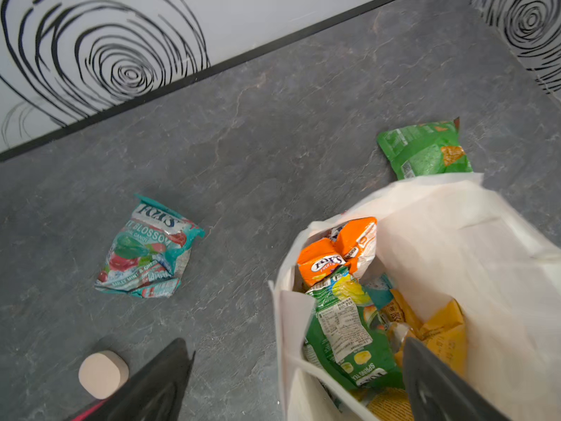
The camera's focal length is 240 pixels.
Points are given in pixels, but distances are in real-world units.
- Kindly provide the distance between the point at x=85, y=326 and the point at x=313, y=334.
- 34.4 centimeters
- the depth at the point at x=313, y=334?
- 28.0 centimeters
- How far into the scene is the point at x=103, y=283, counting from the camera?
- 34.5 centimeters
- What's the z-distance of the point at x=184, y=166 from the camera?
- 43.0 centimeters
- Give the depth of the point at x=69, y=92 relative to the camera.
- 44.8 centimeters
- Measure the point at x=103, y=283 to the point at x=184, y=166, straight line.
- 20.3 centimeters
